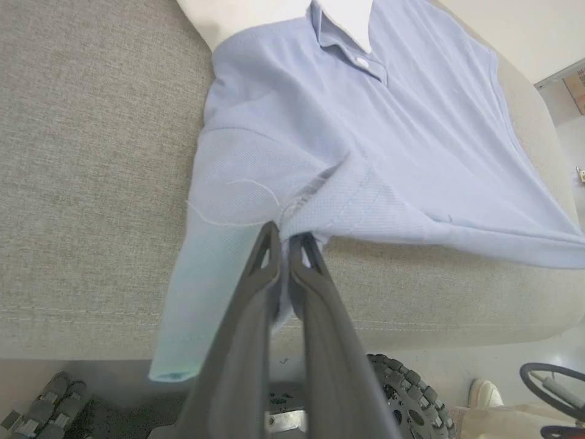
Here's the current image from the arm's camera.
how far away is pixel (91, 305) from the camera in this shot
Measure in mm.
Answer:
Approximately 160 mm.
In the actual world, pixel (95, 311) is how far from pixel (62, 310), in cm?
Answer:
Approximately 1.7 cm.
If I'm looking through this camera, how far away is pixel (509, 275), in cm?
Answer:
Approximately 37.1 cm.
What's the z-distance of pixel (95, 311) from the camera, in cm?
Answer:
Approximately 16.2 cm.
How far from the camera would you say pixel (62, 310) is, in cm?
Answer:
Approximately 15.4 cm.
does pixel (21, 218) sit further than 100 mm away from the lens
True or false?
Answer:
True.
